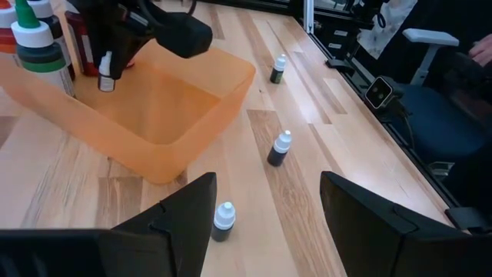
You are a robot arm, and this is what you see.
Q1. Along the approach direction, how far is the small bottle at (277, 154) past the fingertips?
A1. Approx. 17.1 centimetres

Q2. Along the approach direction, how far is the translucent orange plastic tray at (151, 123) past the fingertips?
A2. Approx. 20.2 centimetres

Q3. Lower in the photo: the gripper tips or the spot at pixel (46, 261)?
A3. The spot at pixel (46, 261)

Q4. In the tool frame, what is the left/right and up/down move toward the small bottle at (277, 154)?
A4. 2.4 centimetres to the right, 5.8 centimetres down

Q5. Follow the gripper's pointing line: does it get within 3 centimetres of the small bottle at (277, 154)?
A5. Nope

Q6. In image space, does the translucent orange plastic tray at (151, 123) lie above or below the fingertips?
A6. Above

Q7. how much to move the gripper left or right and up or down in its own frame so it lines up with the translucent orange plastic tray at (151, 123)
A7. 13.1 centimetres to the left, 3.0 centimetres down

